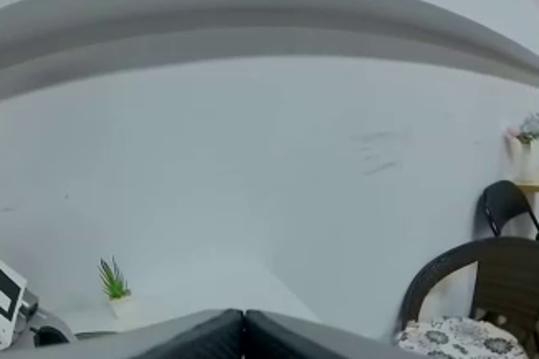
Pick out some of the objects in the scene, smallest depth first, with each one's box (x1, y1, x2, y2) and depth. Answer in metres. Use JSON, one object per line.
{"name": "white flower vase", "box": [109, 296, 136, 319], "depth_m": 0.500}
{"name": "green potted plant", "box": [99, 258, 131, 318], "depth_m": 0.513}

